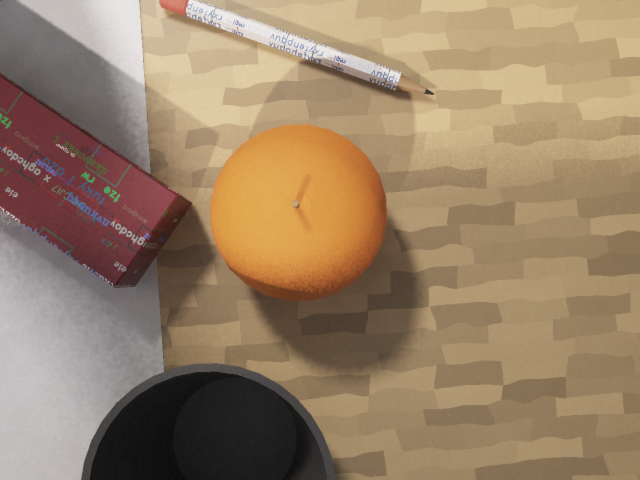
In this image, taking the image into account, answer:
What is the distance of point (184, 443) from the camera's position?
33.7 cm

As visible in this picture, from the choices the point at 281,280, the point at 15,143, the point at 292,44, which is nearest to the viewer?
the point at 281,280

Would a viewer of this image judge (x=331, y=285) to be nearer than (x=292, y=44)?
Yes

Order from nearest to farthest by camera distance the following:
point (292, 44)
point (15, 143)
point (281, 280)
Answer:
point (281, 280) < point (15, 143) < point (292, 44)

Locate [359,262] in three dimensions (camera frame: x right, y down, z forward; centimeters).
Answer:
(1.6, 0.9, 29.4)

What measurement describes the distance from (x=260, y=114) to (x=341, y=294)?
0.10 meters

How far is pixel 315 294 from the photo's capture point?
297 millimetres

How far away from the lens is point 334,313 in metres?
0.34

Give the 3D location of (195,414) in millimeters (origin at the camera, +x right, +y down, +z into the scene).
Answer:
(-58, 81, 338)

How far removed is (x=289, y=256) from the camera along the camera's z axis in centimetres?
28.0

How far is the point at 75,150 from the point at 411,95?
15.7 cm

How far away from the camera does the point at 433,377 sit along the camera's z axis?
1.127 feet

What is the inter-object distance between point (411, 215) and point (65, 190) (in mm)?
157

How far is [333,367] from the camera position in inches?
13.53

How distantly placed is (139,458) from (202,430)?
4.3 cm

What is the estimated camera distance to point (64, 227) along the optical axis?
0.31 meters

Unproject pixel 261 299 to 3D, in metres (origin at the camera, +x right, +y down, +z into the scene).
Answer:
(-0.028, 0.028, 0.345)

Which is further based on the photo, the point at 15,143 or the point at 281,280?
the point at 15,143

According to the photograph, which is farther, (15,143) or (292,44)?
(292,44)

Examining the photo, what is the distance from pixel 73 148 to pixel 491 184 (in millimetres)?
192

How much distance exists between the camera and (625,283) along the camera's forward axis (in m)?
0.35

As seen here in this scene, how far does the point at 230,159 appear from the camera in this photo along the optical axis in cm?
29.8

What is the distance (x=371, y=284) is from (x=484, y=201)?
6.7 cm
